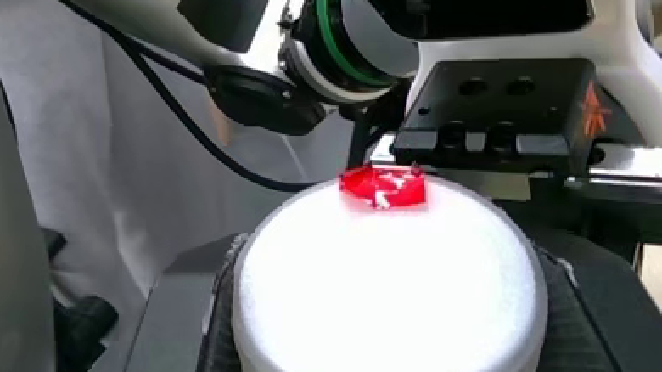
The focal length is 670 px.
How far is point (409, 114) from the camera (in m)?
0.137
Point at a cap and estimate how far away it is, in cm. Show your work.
Location: (386, 293)
Opposite edges: (236, 340), (543, 325)
Span in the image = √((543 - 236)² + (340 - 325)²) = 307 px
True span ≈ 3.4 cm
Distance from the camera = focal length · true span / span in the image = 670 · 3.4 / 307 = 7.4 cm
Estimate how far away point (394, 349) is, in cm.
7.1
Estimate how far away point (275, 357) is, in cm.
7.2
